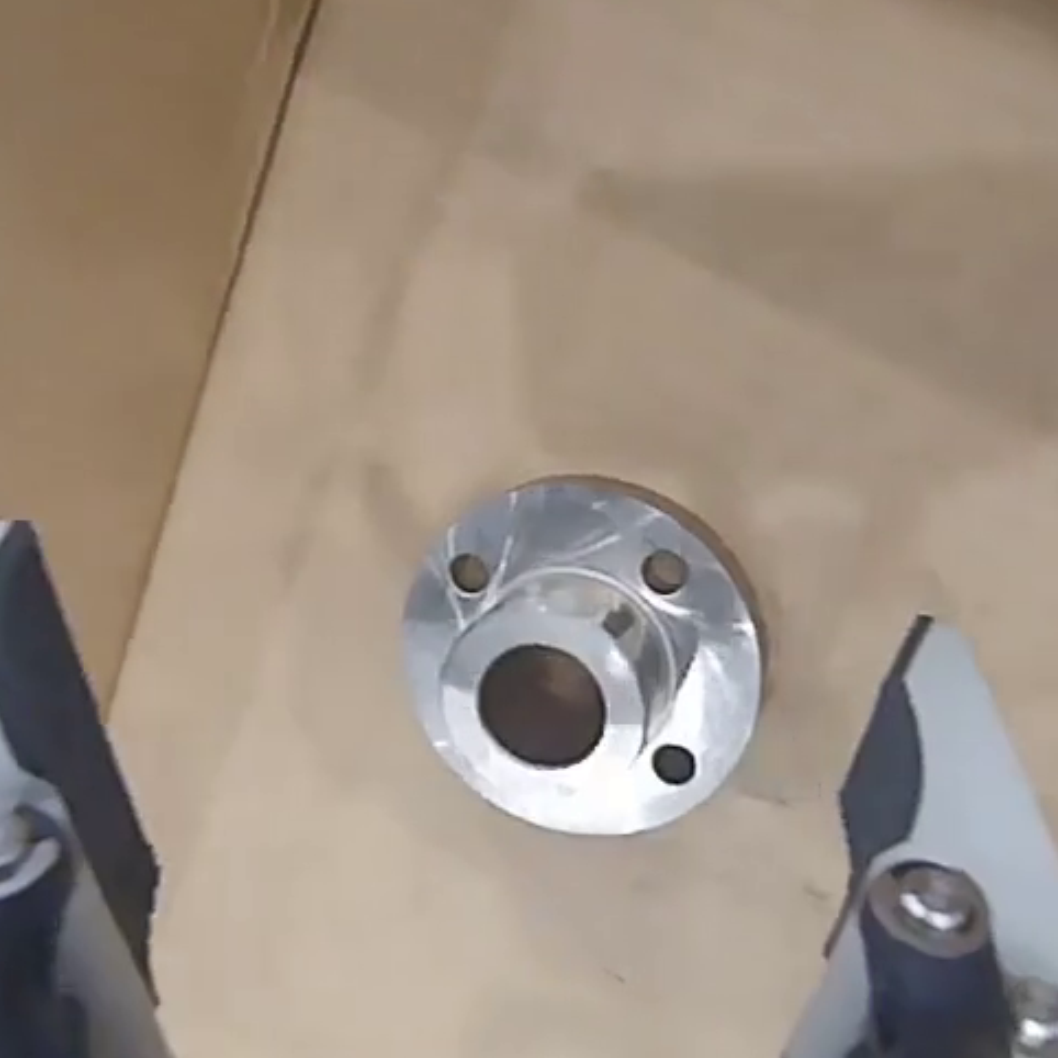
[INFO] the round metal flange breadth (m): 0.055
